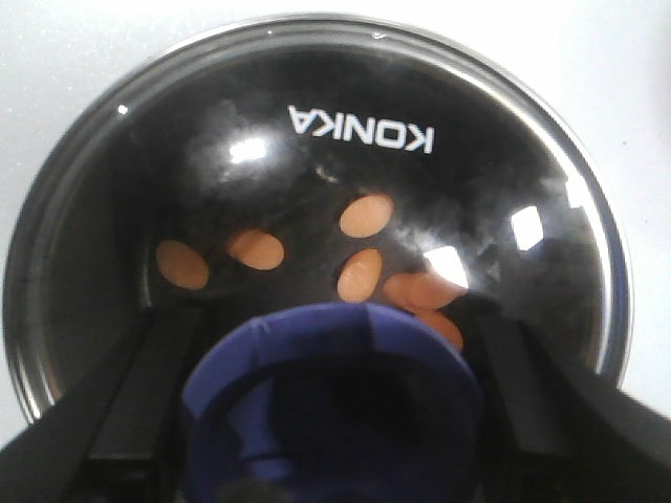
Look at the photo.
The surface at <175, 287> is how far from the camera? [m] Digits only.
0.231
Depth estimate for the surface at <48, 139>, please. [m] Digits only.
0.225
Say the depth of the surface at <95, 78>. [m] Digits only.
0.223
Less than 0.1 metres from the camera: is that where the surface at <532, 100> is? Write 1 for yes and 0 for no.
0
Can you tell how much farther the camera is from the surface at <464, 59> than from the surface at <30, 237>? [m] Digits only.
0.050
